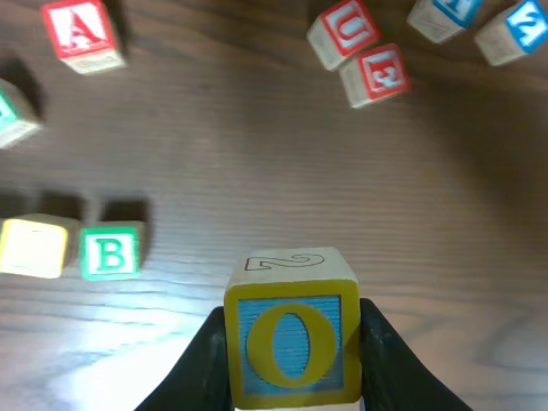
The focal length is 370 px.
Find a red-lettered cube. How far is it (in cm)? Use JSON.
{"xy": [78, 23], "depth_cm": 19.9}
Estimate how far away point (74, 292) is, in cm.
23.6
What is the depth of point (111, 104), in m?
0.233
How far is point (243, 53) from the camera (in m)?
0.247
